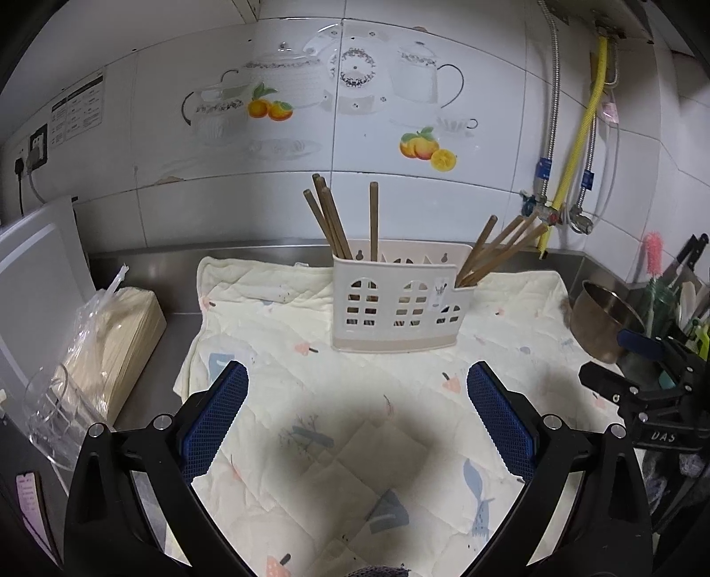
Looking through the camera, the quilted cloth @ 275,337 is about 37.7 cm away.
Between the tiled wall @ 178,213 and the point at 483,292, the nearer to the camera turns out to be the tiled wall @ 178,213.
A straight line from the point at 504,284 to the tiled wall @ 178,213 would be 60.9 cm long.
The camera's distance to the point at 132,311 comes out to 31.0 cm.
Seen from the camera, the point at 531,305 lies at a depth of 49.9 cm.
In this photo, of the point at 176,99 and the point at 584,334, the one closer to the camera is the point at 176,99.
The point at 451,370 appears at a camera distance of 35.4 cm.
